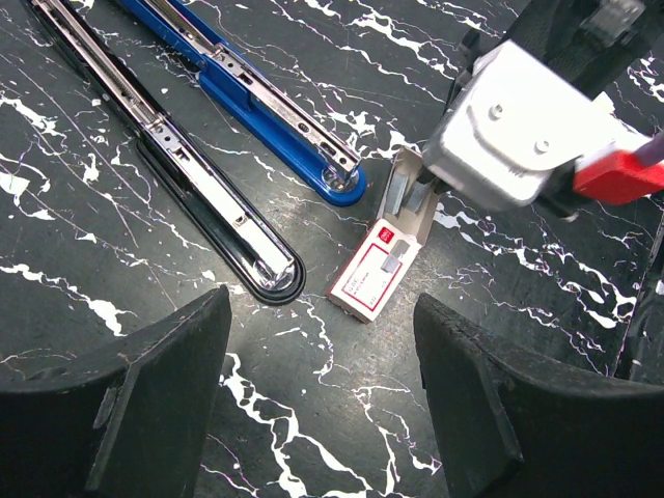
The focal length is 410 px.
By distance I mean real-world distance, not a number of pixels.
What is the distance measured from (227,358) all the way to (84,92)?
0.721ft

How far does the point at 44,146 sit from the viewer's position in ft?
0.921

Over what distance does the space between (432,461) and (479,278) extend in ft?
0.451

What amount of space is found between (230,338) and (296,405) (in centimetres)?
6.2

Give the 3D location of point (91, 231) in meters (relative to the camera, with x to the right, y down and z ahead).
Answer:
(-0.157, -0.013, 0.273)

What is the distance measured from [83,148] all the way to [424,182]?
0.812 feet

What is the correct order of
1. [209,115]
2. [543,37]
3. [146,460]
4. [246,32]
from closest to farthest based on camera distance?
[146,460] → [543,37] → [209,115] → [246,32]

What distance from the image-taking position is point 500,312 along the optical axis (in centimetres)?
31.3

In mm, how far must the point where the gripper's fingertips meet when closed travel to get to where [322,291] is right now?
143

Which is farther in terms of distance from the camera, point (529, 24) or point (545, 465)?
point (529, 24)

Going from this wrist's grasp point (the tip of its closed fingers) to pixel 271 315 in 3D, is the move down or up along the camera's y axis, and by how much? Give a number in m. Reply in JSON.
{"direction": "down", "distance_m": 0.025}

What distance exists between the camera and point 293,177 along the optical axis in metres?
0.309

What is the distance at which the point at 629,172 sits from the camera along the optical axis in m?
0.120

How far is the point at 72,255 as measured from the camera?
26.7cm

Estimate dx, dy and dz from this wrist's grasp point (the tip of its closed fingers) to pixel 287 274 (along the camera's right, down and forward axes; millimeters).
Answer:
(-24, -3, 139)

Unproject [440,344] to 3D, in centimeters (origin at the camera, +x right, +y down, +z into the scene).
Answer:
(3.2, 2.6, 11.3)

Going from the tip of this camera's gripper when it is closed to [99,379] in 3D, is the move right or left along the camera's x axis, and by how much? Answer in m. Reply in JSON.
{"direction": "left", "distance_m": 0.037}

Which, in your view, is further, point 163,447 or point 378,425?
point 378,425

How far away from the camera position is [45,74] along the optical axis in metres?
0.293

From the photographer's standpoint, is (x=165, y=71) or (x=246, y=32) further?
(x=246, y=32)

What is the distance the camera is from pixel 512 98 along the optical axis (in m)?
0.138

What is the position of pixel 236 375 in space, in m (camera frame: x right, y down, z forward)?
(-0.058, 0.081, 0.268)

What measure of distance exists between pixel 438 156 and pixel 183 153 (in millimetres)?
182

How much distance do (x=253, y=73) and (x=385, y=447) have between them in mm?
279

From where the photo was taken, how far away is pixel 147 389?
0.272ft

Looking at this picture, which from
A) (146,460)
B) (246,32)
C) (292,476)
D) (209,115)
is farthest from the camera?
(246,32)

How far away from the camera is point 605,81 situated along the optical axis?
7.45 inches
